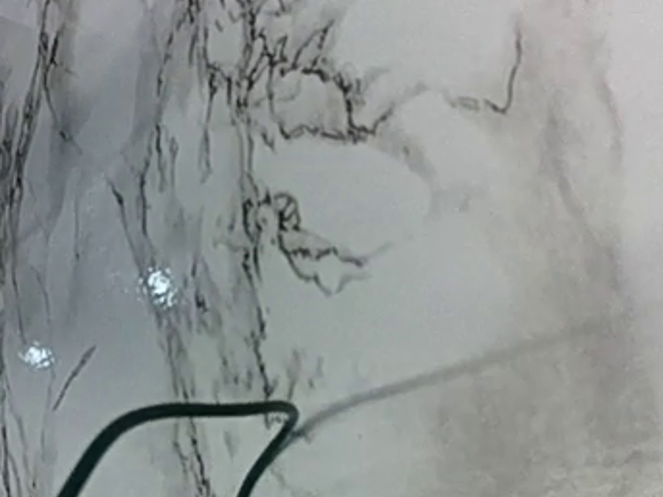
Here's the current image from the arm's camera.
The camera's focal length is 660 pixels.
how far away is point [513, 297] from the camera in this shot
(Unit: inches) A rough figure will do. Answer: 4 in
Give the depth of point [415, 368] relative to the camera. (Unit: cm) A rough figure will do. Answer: 10 cm
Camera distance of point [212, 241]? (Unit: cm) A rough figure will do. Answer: 14 cm
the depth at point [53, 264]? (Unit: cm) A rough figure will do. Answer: 19 cm
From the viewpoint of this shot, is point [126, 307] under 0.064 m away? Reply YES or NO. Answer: NO
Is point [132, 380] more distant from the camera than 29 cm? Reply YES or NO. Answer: NO
